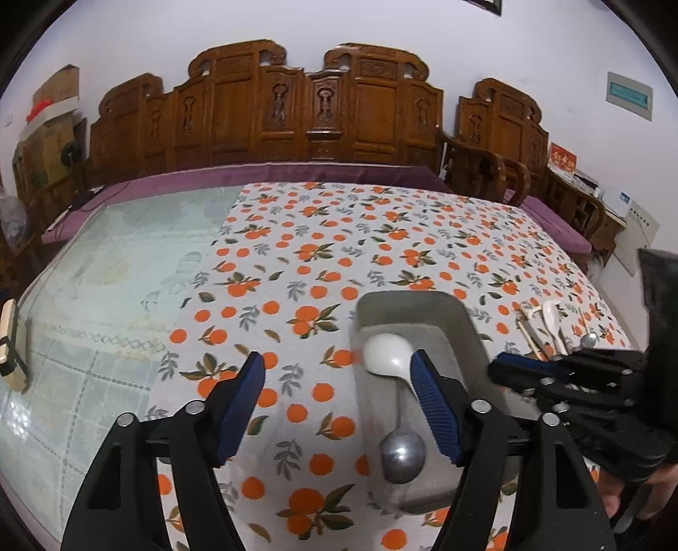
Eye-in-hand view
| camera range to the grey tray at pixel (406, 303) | 279 millimeters |
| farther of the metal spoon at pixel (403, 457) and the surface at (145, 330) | the surface at (145, 330) |
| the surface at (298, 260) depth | 381 millimeters |
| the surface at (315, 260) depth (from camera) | 384 millimeters |
